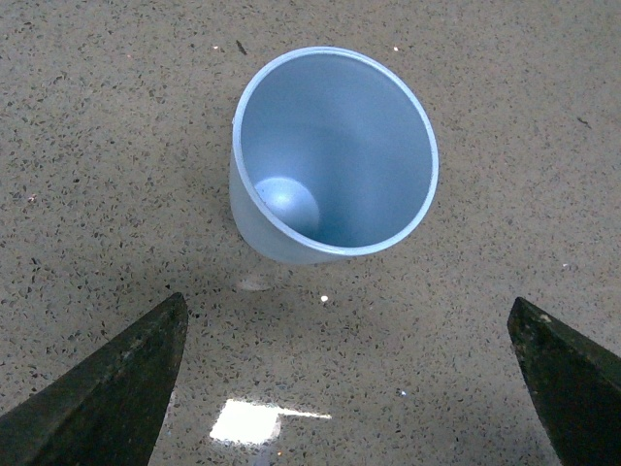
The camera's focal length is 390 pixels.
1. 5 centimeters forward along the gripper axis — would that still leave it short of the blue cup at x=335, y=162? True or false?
True.
